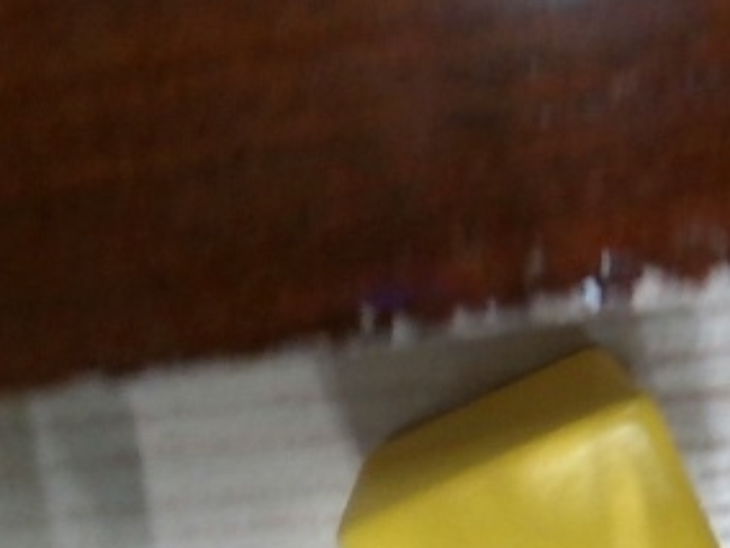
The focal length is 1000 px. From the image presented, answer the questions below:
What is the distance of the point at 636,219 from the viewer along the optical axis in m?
0.095

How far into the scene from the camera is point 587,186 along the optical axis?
96mm

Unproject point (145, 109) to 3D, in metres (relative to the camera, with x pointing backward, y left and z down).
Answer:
(-0.101, 0.021, -0.016)

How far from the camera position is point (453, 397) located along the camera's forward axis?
0.604 ft

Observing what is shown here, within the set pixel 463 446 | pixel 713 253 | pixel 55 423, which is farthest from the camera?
pixel 55 423

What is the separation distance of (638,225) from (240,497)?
0.117 m

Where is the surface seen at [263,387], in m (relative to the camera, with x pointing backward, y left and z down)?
(-0.188, 0.018, 0.021)

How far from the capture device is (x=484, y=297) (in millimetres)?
97

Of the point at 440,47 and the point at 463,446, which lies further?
the point at 463,446

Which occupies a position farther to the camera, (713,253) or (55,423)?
(55,423)

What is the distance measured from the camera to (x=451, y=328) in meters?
0.098

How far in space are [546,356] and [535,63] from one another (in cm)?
9.4

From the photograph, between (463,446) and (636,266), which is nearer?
(636,266)

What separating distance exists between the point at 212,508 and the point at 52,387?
9.5 cm

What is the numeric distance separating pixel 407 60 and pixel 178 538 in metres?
0.124

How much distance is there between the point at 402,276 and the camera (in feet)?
0.320

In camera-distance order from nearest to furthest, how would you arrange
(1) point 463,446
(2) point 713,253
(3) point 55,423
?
1. (2) point 713,253
2. (1) point 463,446
3. (3) point 55,423

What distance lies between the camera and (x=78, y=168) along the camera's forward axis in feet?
0.333

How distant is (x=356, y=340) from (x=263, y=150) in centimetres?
2.0

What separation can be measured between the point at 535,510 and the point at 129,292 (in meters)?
0.068

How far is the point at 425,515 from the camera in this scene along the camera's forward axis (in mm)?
140

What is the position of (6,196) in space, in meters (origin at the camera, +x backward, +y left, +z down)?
(-0.102, 0.034, -0.007)

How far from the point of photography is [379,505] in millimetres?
144
